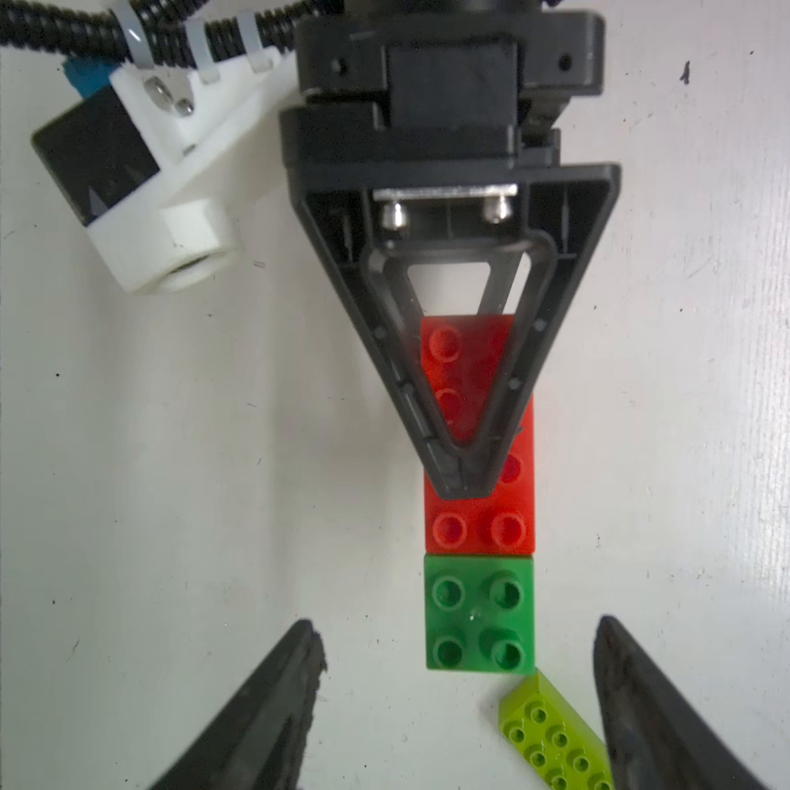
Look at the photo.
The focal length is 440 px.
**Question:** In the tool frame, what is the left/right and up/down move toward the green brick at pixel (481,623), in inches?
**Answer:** Right 0.2 in and down 0.9 in

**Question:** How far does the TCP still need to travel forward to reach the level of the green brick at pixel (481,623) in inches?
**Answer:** 0.8 in

